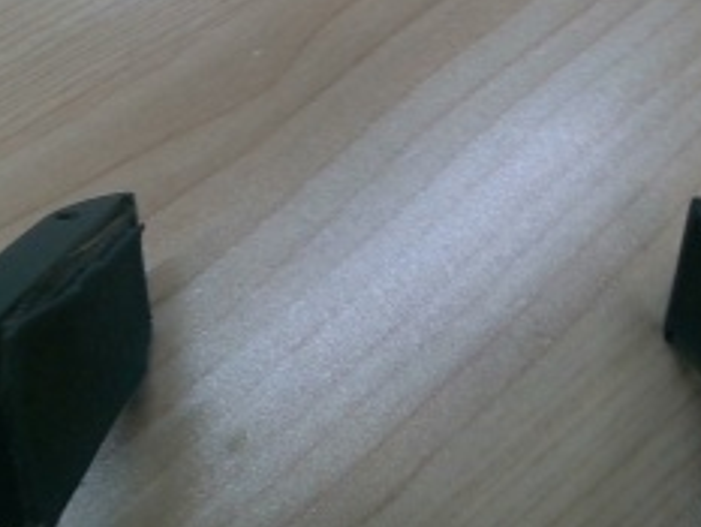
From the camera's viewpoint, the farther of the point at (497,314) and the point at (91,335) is the point at (497,314).
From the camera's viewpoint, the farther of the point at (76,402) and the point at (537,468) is the point at (537,468).
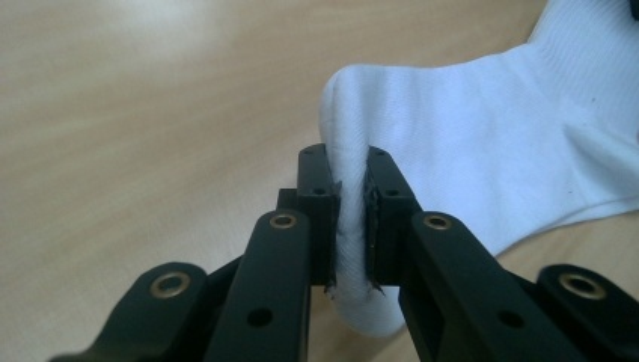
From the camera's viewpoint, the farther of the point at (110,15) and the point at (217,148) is the point at (110,15).
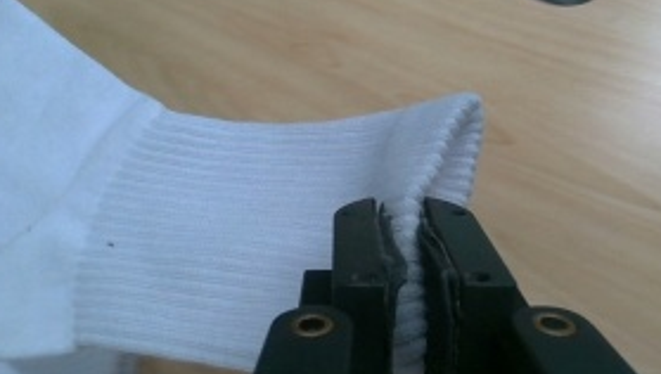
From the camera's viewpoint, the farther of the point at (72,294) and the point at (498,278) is the point at (72,294).
